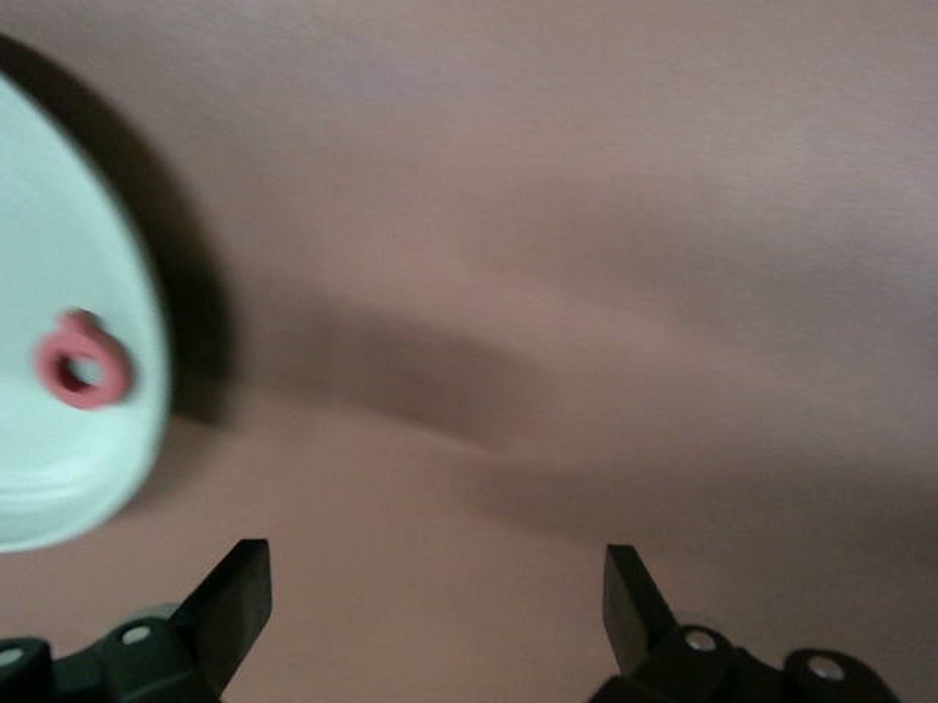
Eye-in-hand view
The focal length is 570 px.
Input: Test item: indicate whether the salmon-red letter at pixel column 79, row 362 is located left or right of the gripper.
Output: left
Input: What advance is still needed to bring the fingertips level with the salmon-red letter at pixel column 79, row 362 in m? Just the number.
Output: 0.053
